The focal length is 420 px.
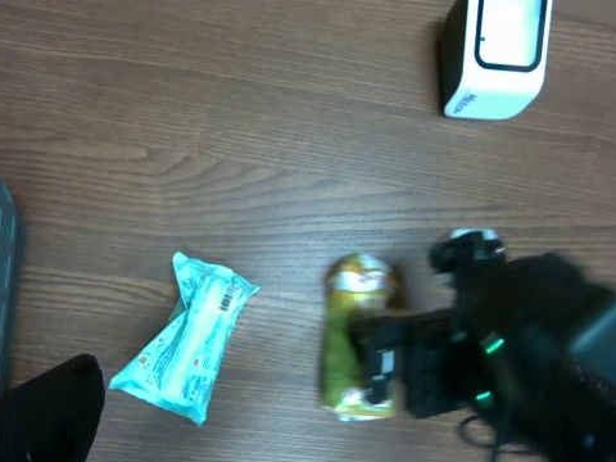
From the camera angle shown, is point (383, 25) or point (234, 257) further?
point (383, 25)

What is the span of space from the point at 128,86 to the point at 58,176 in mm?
109

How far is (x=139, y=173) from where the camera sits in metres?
0.396

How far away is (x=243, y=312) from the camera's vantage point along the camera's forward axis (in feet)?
1.270

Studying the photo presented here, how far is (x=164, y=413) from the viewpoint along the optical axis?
0.363 m

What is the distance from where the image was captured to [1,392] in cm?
33.5

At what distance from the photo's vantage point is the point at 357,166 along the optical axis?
431 mm

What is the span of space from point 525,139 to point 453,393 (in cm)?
31.9

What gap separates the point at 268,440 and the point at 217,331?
11.3cm

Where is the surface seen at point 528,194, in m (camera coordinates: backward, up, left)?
(-0.456, 0.040, -0.244)

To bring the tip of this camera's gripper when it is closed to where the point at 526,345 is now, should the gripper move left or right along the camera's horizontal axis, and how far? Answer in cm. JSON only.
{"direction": "right", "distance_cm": 9.7}

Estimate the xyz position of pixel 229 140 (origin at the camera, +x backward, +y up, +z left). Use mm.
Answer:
(-416, 90, 78)

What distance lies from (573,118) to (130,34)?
50.1cm

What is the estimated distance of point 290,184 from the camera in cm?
41.7

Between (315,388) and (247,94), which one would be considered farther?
(247,94)

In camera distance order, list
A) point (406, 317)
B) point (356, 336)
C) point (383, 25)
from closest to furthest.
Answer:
point (406, 317), point (356, 336), point (383, 25)

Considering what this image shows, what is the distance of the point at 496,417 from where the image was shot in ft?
0.814

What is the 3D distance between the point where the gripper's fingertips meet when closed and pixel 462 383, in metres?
0.225

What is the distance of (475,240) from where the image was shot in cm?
29.3

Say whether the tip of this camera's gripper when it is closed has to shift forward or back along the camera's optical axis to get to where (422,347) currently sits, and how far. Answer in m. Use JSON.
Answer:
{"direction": "forward", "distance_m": 0.188}

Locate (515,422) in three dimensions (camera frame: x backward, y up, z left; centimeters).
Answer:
(-23.5, -11.1, -11.9)

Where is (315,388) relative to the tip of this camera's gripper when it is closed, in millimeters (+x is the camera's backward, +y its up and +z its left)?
(-289, -111, -6)

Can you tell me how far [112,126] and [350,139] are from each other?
23.5 cm

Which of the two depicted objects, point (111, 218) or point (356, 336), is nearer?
point (356, 336)

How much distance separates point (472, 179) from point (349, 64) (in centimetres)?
18.3

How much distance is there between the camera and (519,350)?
18.7 centimetres

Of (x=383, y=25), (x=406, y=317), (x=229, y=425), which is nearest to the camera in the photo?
(x=406, y=317)
